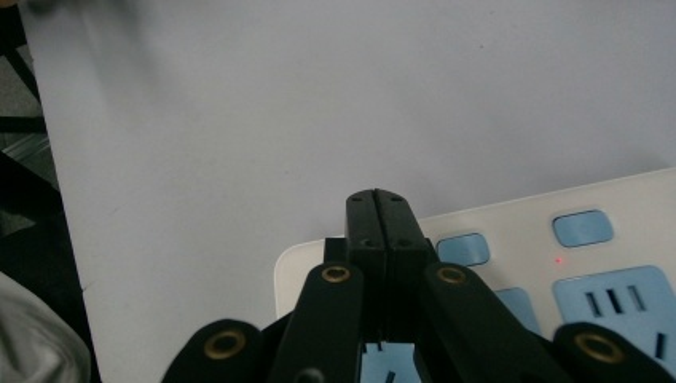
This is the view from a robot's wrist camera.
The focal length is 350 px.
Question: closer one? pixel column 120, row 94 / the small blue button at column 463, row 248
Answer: small blue button at column 463, row 248

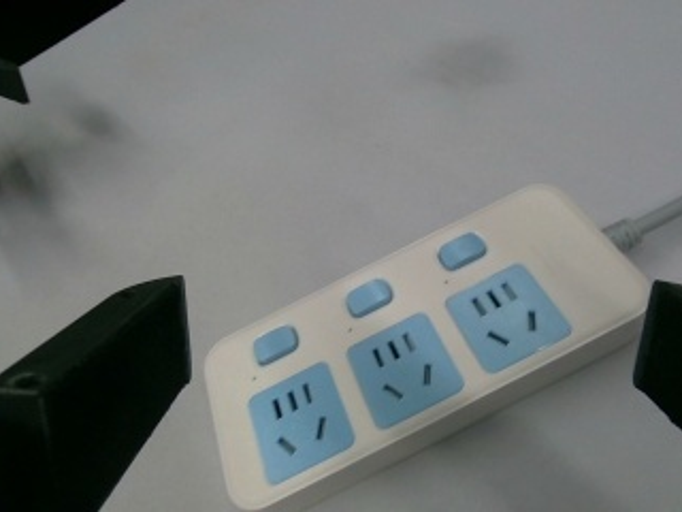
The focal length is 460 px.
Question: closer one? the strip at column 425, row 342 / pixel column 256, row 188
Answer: strip at column 425, row 342

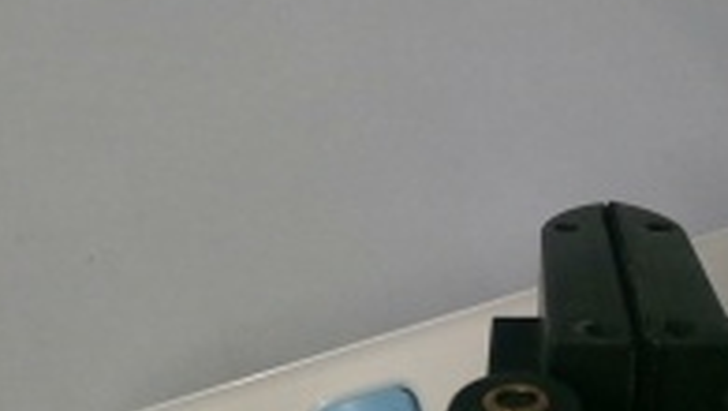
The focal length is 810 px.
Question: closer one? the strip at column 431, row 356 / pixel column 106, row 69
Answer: strip at column 431, row 356

